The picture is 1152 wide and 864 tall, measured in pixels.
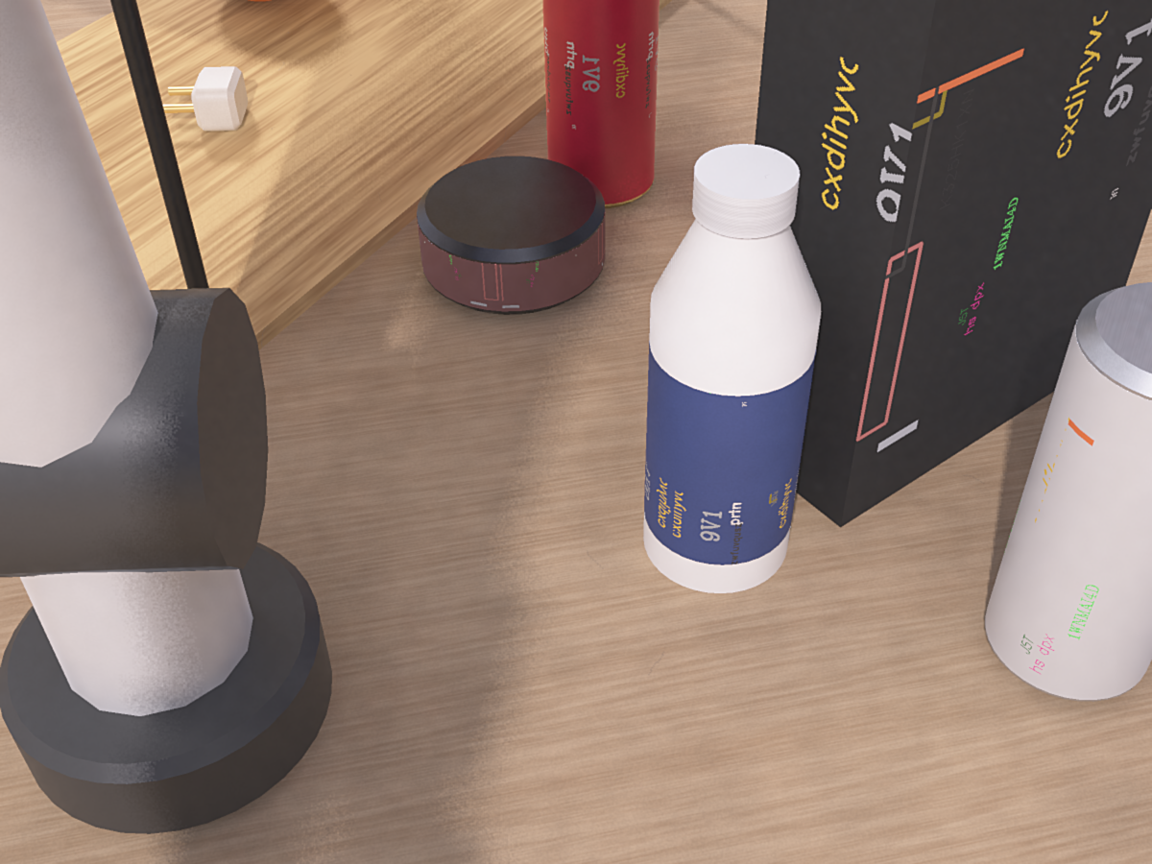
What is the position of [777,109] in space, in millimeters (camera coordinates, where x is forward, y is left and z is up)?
(409, -64, 102)

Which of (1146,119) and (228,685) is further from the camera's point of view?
(1146,119)

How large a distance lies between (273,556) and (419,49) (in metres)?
0.417

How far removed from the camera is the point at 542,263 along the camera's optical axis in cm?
55.7

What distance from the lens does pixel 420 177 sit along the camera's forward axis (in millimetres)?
648

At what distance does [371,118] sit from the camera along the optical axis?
27.24 inches

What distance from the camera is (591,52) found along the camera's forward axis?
58.0cm

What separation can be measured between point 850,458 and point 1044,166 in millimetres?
116

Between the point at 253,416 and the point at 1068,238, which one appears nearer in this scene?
the point at 253,416

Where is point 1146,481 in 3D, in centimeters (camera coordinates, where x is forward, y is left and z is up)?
(35.1, -15.5, -1.3)

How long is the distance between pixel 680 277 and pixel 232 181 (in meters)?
0.338

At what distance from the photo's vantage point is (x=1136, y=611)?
0.386 m

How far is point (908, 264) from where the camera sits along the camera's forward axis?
0.406 meters

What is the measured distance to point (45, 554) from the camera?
32.2 centimetres

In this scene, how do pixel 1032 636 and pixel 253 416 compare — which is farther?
pixel 1032 636

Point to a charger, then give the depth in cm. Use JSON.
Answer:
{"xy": [214, 99], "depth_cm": 66.8}

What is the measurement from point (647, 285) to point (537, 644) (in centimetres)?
21.0

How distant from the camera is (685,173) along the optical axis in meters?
0.663
